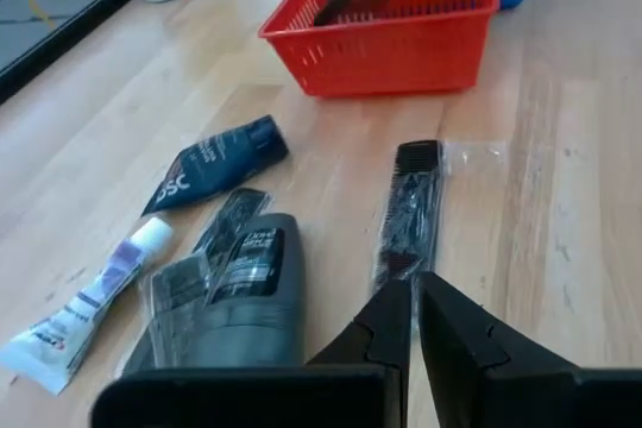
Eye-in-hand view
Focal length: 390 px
(1) Distance from the dark blue tube near [213, 161] to the red bin near [377, 48]? Roughly is fine.
Solution: About 5 inches.
(2) Ranking the black label near [239, 285] and the white tube near [88, 302] by distance from the camera, which comes out farther?
Solution: The white tube.
(3) Would you say the dark blue tube near [213, 161] is wider than 0.76 inches? Answer yes or no.
Solution: Yes.
(4) Guess how far the dark blue tube near [213, 161] is from the lens. Roughly is fine.
Solution: About 10 inches.
(5) At what distance from the camera does the red bin near [377, 48] appear? Roughly is fine.
Solution: About 9 inches.
(6) How big is the dark blue tube near [213, 161] along its longest side? Roughly is fine.
Solution: About 3 inches.
